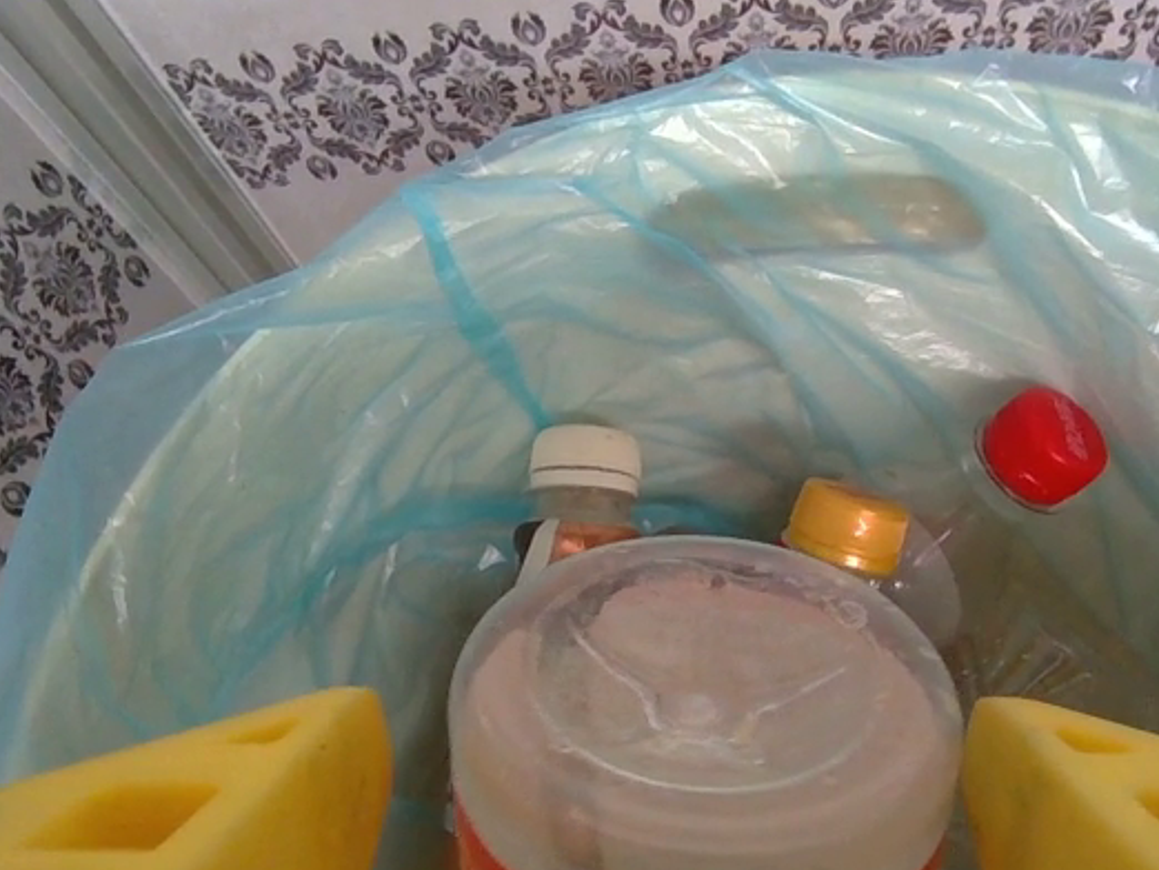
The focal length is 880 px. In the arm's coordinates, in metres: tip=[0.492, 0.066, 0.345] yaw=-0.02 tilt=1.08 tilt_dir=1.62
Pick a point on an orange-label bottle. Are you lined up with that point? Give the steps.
Orange-label bottle: pixel (707, 678)
Going straight down, the gripper lands at: (676, 736)
Error right in the picture ~ 0.004 m
Error up in the picture ~ 0.004 m
Picture right, in the arm's axes = (cos(yaw), sin(yaw)) = (cos(-0.02), sin(-0.02)) = (1.000, -0.020)
Picture up, in the arm's axes = (-sin(yaw), cos(yaw)) = (0.020, 1.000)
Move = error right * picture right + error up * picture up = 0.004 * (1.000, -0.020) + 0.004 * (0.020, 1.000) = (0.004, 0.004) m
Goal = tip + move = (0.492, 0.066) + (0.004, 0.004) = (0.496, 0.070) m
Length of the move = sqrt(0.004**2 + 0.004**2) = 0.006 m
Lined up (within 0.02 m)? 0.006 < 0.02, so yes
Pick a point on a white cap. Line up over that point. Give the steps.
White cap: pixel (587, 460)
Going straight down, the gripper lands at: (676, 736)
Error right in the picture ~ -0.038 m
Error up in the picture ~ 0.103 m
Picture right, in the arm's axes = (cos(yaw), sin(yaw)) = (cos(-0.02), sin(-0.02)) = (1.000, -0.020)
Picture up, in the arm's axes = (-sin(yaw), cos(yaw)) = (0.020, 1.000)
Move = error right * picture right + error up * picture up = -0.038 * (1.000, -0.020) + 0.103 * (0.020, 1.000) = (-0.036, 0.104) m
Goal = tip + move = (0.492, 0.066) + (-0.036, 0.104) = (0.456, 0.170) m
Length of the move = sqrt((-0.036)**2 + 0.104**2) = 0.110 m
Already lined up (within 0.02 m)? 0.110 >= 0.02, so no
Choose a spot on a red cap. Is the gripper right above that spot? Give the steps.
Red cap: pixel (1044, 447)
Going straight down, the gripper lands at: (676, 736)
Error right in the picture ~ 0.084 m
Error up in the picture ~ 0.100 m
Picture right, in the arm's axes = (cos(yaw), sin(yaw)) = (cos(-0.02), sin(-0.02)) = (1.000, -0.020)
Picture up, in the arm's axes = (-sin(yaw), cos(yaw)) = (0.020, 1.000)
Move = error right * picture right + error up * picture up = 0.084 * (1.000, -0.020) + 0.100 * (0.020, 1.000) = (0.086, 0.098) m
Goal = tip + move = (0.492, 0.066) + (0.086, 0.098) = (0.578, 0.164) m
Length of the move = sqrt(0.086**2 + 0.098**2) = 0.130 m
Lined up (within 0.02 m)? 0.130 >= 0.02, so no
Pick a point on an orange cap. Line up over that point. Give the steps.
Orange cap: pixel (849, 529)
Going straight down, the gripper lands at: (676, 736)
Error right in the picture ~ 0.031 m
Error up in the picture ~ 0.082 m
Picture right, in the arm's axes = (cos(yaw), sin(yaw)) = (cos(-0.02), sin(-0.02)) = (1.000, -0.020)
Picture up, in the arm's axes = (-sin(yaw), cos(yaw)) = (0.020, 1.000)
Move = error right * picture right + error up * picture up = 0.031 * (1.000, -0.020) + 0.082 * (0.020, 1.000) = (0.033, 0.081) m
Goal = tip + move = (0.492, 0.066) + (0.033, 0.081) = (0.525, 0.147) m
Length of the move = sqrt(0.033**2 + 0.081**2) = 0.087 m
Already lined up (within 0.02 m)? 0.087 >= 0.02, so no
